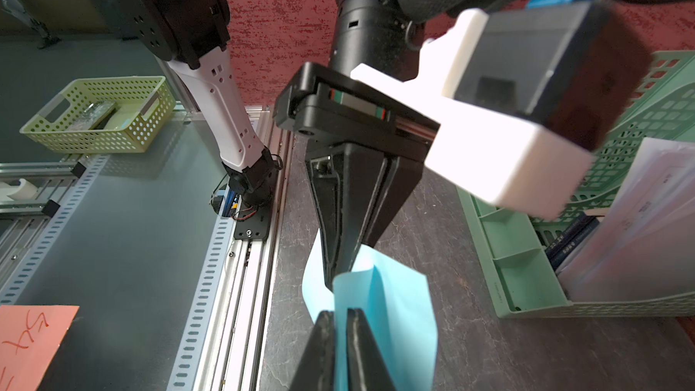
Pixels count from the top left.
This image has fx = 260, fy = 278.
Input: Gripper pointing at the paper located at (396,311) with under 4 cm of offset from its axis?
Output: Yes
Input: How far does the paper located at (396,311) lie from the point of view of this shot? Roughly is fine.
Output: 10 cm
